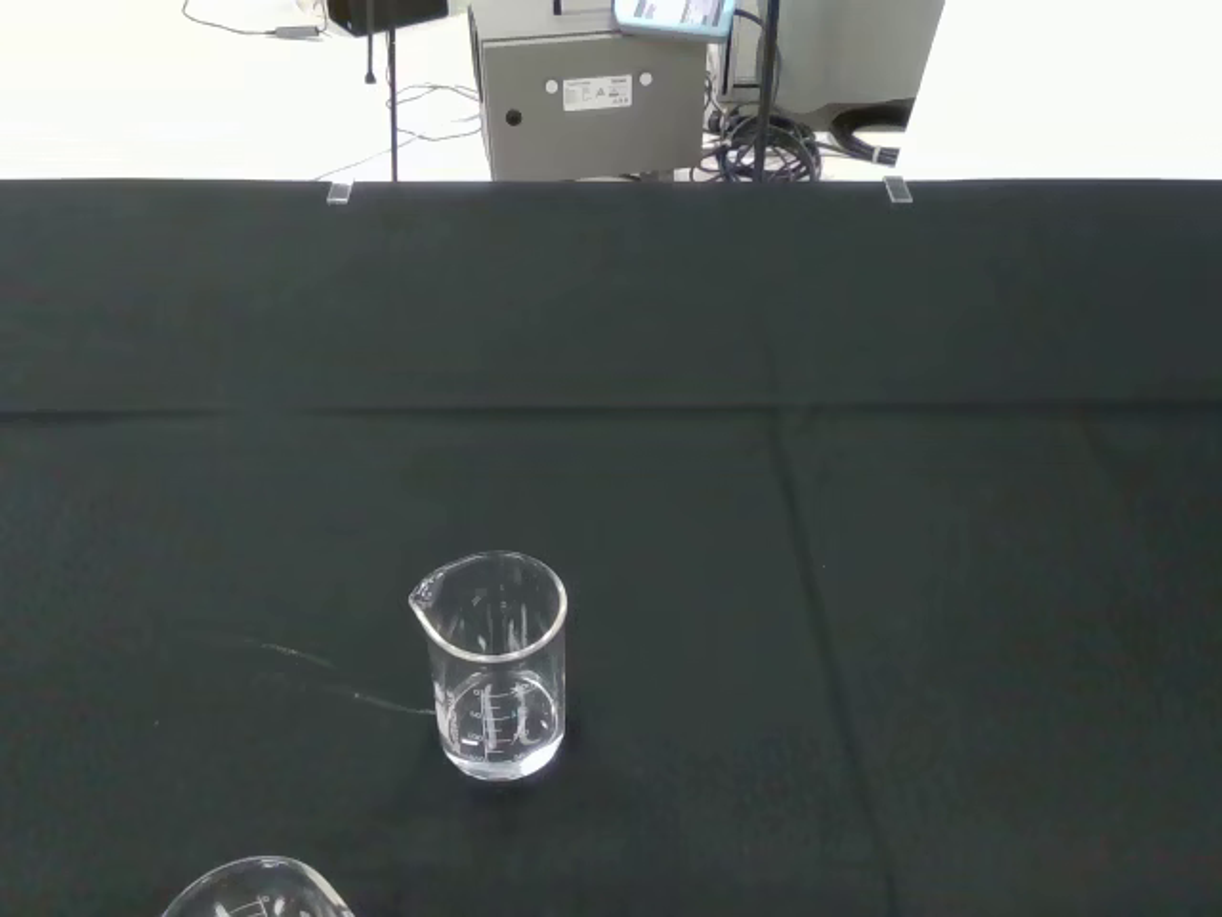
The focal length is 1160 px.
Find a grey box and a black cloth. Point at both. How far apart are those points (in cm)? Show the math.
Grey box: at (583, 88), depth ≈ 211.1 cm
Black cloth: at (858, 572), depth ≈ 68.9 cm
Gap across the image ≈ 76.4 cm
Depth gap = 211.1 - 68.9 = 142.2 cm
Total distance = sqrt(gap across the image^2 + depth gap^2) = sqrt(76.4^2 + 142.2^2) = 161.4 cm
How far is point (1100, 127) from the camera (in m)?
1.326
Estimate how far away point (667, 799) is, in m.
0.570
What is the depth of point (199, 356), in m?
0.832
